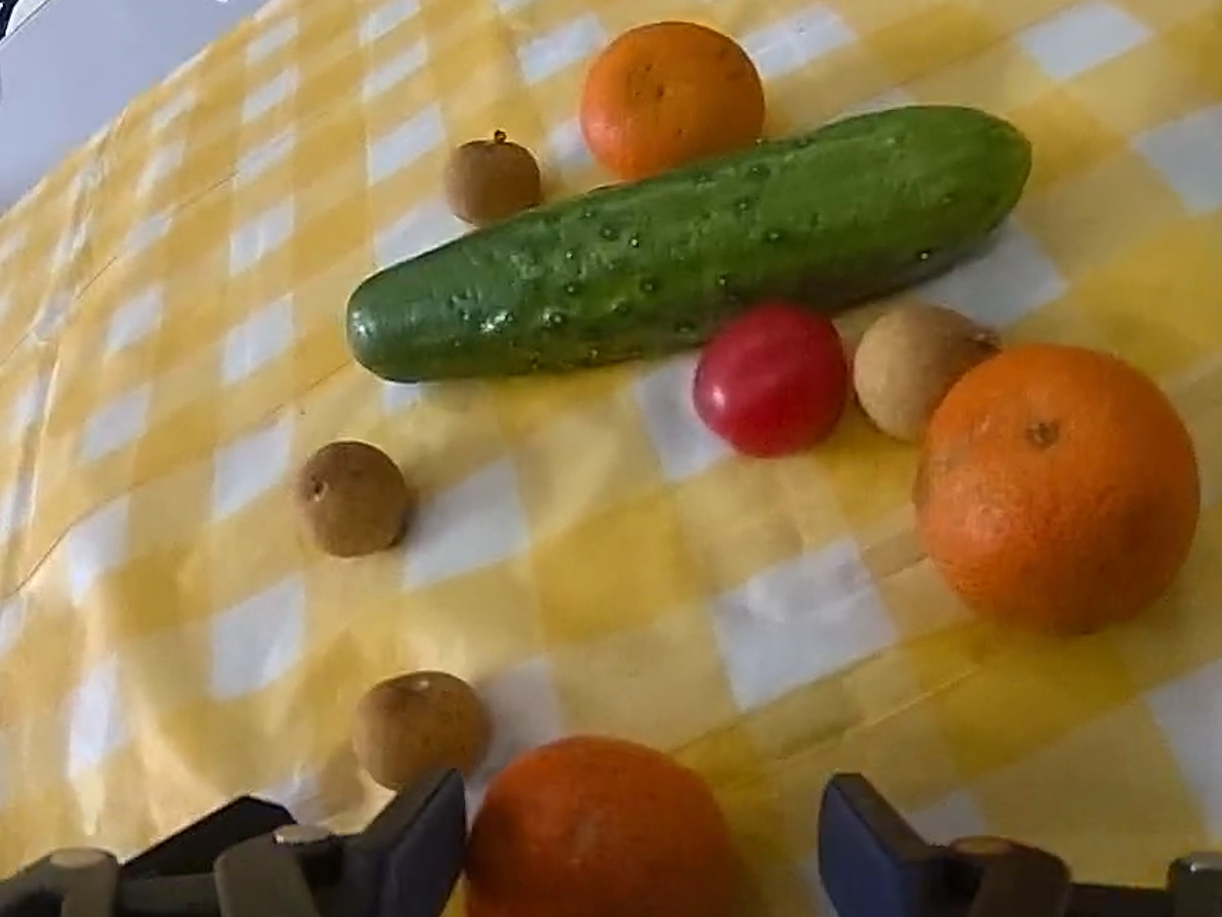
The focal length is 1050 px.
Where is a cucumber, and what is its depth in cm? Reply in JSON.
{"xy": [835, 217], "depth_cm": 18.9}
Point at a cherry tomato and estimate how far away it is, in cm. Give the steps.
Position in the image: (772, 379)
Edges: (720, 436), (831, 325)
Apparent span = √((831 - 720)² + (436 - 325)²) = 157 px
Actual span ≈ 3.0 cm
Depth = focal length · actual span / apparent span = 1050 · 3.0 / 157 = 20.1 cm
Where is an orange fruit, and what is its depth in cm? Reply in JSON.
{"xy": [1058, 481], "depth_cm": 14.2}
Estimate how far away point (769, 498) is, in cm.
20.1
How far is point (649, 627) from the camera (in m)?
0.198
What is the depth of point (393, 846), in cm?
10.8
